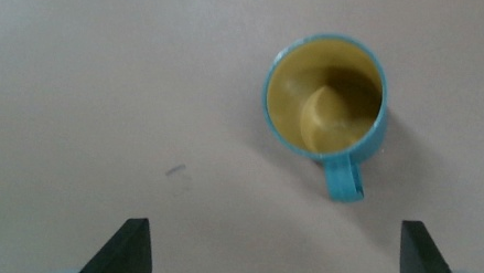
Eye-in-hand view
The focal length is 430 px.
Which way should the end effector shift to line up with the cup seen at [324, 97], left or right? right
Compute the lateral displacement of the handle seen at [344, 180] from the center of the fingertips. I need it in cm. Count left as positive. -3.7
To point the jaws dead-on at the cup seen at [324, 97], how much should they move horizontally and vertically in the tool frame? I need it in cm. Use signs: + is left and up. [-3.0, 3.1]
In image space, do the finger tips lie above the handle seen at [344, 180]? no
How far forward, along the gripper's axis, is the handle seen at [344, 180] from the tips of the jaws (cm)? 10.6
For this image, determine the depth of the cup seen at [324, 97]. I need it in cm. 37.6
